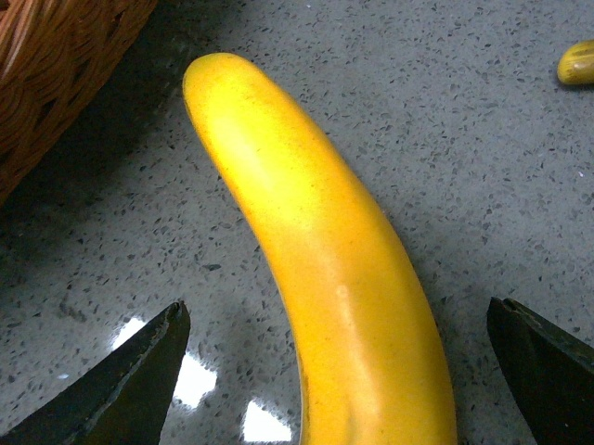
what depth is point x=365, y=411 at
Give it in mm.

88 millimeters

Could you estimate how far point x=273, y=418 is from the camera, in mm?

120 millimeters

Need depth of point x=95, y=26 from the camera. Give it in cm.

13 centimeters

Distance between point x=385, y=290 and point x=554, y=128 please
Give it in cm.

11 centimeters

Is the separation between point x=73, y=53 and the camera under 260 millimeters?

yes

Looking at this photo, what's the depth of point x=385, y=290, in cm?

10 centimeters

